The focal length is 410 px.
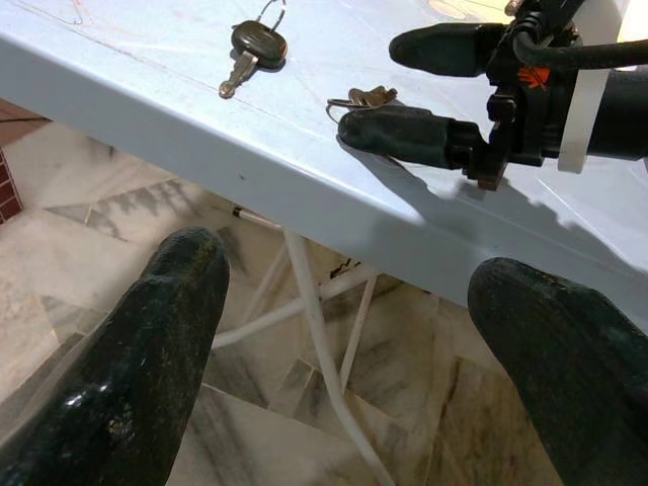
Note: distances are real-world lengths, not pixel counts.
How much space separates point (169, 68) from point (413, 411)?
852 millimetres

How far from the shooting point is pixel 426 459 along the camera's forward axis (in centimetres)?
83.5

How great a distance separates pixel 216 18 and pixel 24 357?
78.1cm

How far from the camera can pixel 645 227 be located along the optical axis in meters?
0.25

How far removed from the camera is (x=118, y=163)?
1087mm

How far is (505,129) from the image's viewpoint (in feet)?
0.54

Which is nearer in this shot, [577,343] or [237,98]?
[577,343]

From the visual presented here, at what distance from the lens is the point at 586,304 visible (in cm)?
7.0

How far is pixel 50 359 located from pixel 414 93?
0.83 metres

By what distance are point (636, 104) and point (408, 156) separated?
0.09 m

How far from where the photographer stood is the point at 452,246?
198 millimetres

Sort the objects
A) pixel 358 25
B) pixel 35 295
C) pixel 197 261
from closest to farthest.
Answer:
pixel 197 261 → pixel 358 25 → pixel 35 295

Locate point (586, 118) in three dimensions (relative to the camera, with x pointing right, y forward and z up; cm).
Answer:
(9.8, 15.1, 4.6)

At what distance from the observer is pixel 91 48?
0.22 m

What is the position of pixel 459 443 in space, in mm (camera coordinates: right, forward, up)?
(287, 864, -430)

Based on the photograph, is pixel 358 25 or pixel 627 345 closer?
pixel 627 345

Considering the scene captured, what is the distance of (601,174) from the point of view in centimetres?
28.3

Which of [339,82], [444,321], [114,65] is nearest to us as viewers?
[114,65]

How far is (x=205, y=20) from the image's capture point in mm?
269

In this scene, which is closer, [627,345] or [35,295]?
[627,345]

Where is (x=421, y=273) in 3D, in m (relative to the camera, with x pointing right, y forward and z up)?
(0.050, 0.211, -0.017)

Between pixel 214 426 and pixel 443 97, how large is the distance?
29.21 inches

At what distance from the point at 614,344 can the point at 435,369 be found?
37.87 inches
